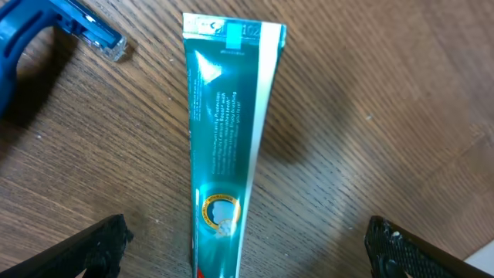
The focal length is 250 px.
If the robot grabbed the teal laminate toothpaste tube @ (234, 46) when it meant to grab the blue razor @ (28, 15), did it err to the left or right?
right
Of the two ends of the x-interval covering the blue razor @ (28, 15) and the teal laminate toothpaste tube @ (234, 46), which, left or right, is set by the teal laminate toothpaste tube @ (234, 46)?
right
